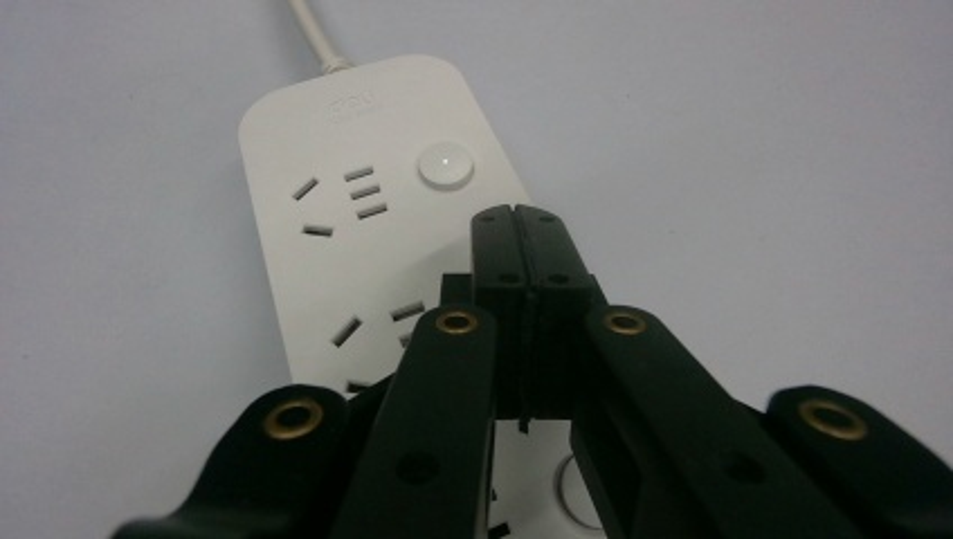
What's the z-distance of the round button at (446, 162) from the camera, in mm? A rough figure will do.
128 millimetres
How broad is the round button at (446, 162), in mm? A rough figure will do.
14 millimetres
